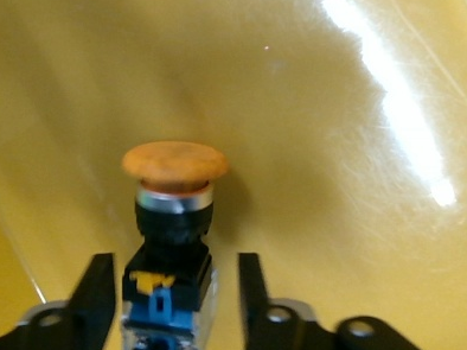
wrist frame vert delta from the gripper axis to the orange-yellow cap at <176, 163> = 41 mm up
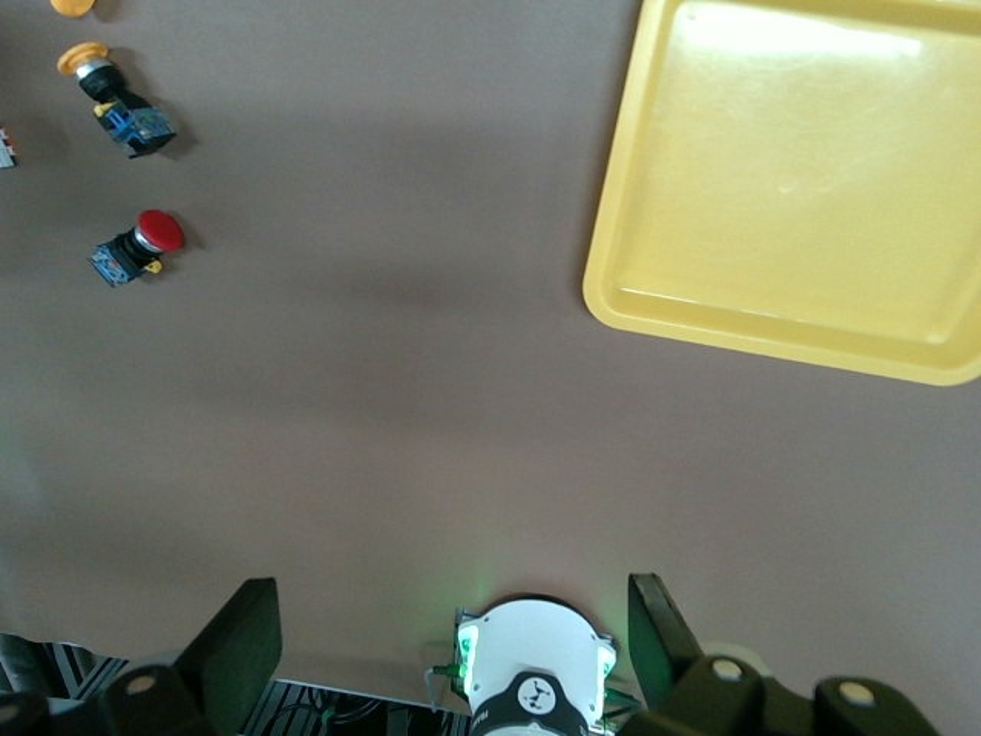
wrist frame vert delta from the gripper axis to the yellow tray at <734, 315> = 67 mm up
